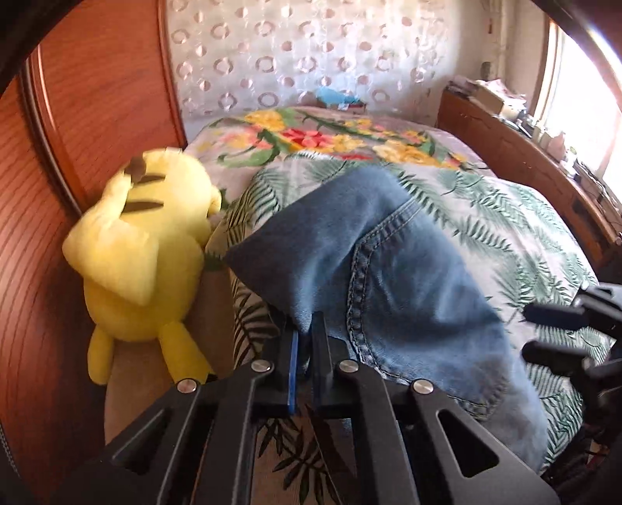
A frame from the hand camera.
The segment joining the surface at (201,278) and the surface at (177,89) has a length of 176.5 centimetres.
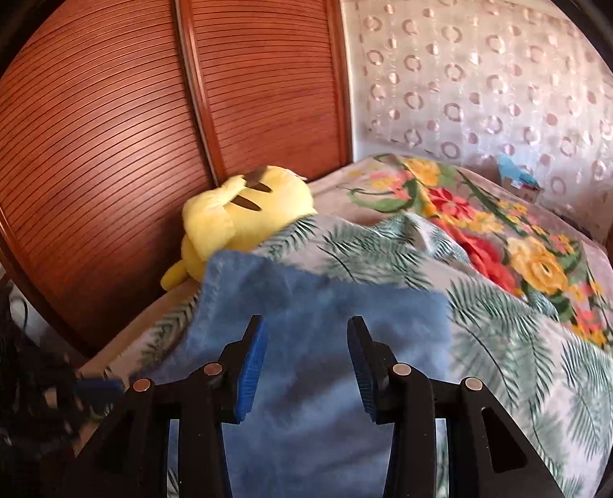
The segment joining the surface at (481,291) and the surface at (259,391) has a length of 29.3 centimetres.
